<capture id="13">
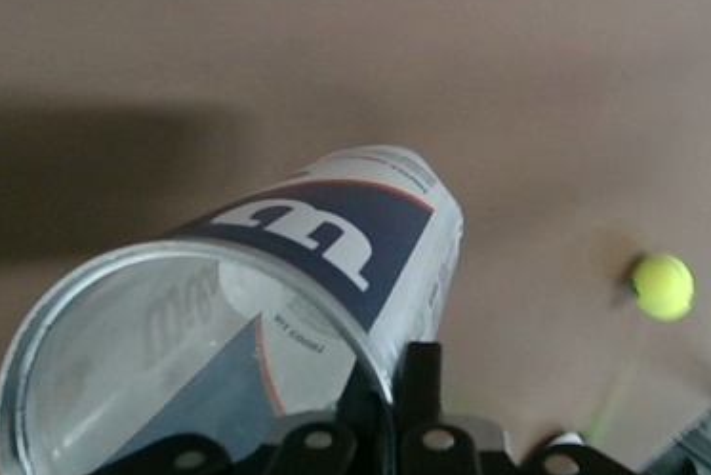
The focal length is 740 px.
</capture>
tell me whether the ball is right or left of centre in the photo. right
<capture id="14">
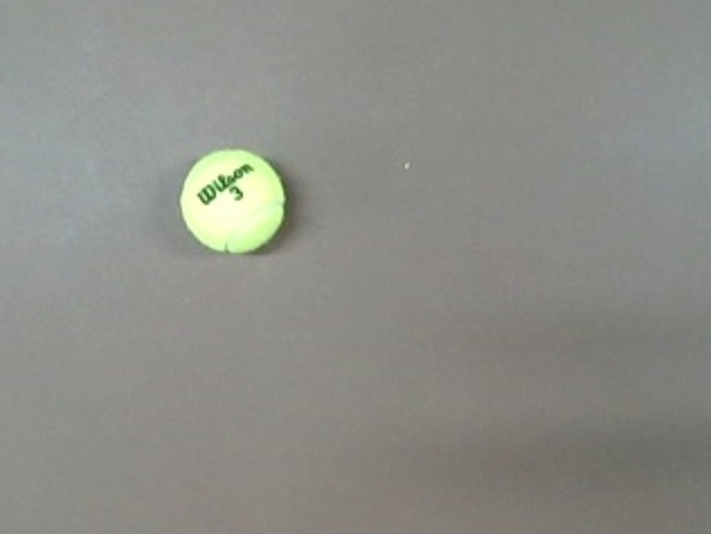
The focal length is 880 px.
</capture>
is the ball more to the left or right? left
